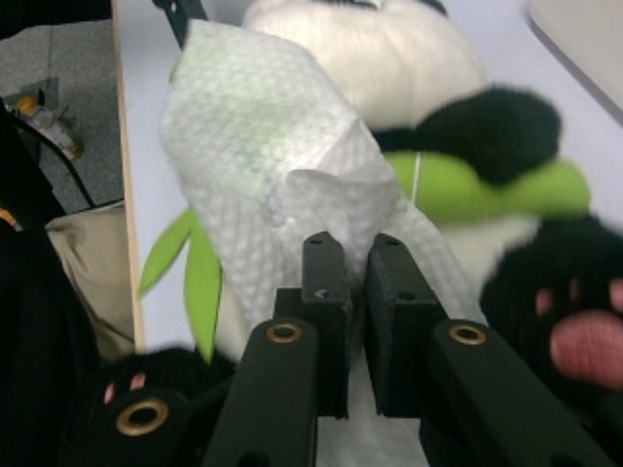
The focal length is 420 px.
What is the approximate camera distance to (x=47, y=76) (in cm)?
134.3

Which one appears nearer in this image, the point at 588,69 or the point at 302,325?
the point at 302,325

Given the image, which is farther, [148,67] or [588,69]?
[148,67]

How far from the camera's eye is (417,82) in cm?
15.4

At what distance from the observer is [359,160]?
0.391 ft

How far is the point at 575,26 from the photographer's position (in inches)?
10.11

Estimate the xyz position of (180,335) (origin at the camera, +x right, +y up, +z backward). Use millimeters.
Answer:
(-69, -54, -221)

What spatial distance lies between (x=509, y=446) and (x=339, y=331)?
0.111 feet

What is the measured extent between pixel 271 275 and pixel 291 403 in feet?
0.22

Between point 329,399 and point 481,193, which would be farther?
point 481,193

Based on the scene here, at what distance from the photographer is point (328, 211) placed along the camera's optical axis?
0.11 metres

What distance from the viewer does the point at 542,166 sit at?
11.7cm

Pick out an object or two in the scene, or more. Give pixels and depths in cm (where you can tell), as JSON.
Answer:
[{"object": "white wipe", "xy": [273, 146], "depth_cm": 13.5}, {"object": "pink-padded paw", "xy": [598, 345]}]

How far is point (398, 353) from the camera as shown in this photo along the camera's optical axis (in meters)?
0.07

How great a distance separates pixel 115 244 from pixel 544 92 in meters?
0.33

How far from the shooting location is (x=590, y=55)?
0.834 feet

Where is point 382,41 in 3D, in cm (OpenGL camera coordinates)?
(2.6, 6.9, -15.2)
